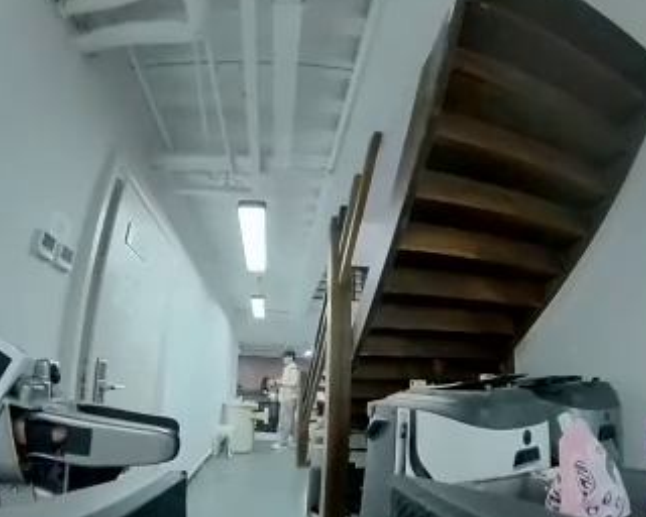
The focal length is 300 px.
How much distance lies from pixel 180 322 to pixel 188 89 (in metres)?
1.723

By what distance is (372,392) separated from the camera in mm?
2113

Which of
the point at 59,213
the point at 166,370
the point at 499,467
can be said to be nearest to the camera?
the point at 499,467

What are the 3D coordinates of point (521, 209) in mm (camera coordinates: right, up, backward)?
(1022, 291, -1502)

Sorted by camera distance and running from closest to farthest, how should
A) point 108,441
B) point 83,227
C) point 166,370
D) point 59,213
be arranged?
1. point 108,441
2. point 59,213
3. point 83,227
4. point 166,370

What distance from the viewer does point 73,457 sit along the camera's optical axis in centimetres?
12.7

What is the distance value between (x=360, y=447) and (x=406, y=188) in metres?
1.664

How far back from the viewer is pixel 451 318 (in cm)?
191.8

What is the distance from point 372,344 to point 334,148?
1.247m

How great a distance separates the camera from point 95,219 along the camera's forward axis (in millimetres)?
1134

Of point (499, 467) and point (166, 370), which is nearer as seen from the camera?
point (499, 467)

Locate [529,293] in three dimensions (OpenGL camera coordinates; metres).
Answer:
(1.361, -0.174, -1.847)

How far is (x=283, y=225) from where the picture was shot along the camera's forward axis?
2.860 metres

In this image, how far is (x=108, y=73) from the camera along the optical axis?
1.159 meters

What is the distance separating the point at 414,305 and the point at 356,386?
0.749 metres

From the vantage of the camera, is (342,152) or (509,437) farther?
(342,152)

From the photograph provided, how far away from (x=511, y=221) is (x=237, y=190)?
1659 mm

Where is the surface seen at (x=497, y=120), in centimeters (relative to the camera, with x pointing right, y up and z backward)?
(79.5, 65.9, -133.4)

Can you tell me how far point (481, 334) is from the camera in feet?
6.647

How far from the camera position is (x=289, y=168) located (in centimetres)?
186.4

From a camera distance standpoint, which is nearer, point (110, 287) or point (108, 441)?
point (108, 441)

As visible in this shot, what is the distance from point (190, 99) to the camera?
159.1 cm

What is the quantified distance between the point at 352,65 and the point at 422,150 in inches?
24.82
